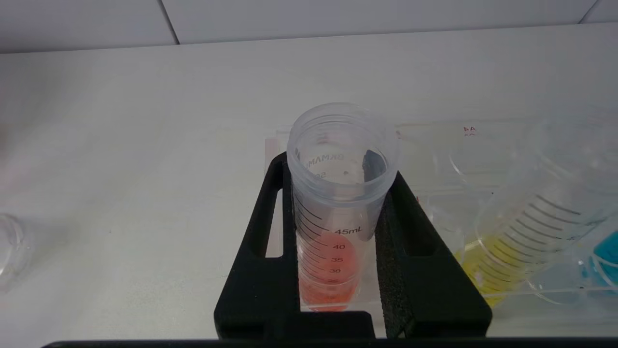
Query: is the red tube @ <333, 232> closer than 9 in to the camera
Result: yep
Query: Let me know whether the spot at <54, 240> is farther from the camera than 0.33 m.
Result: nope
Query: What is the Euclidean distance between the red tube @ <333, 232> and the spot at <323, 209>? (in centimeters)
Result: 1.2 cm
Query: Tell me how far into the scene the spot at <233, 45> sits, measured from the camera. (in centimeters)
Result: 30.7 cm
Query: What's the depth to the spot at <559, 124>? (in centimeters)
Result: 24.0 cm
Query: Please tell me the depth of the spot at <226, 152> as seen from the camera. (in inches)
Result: 9.5 in
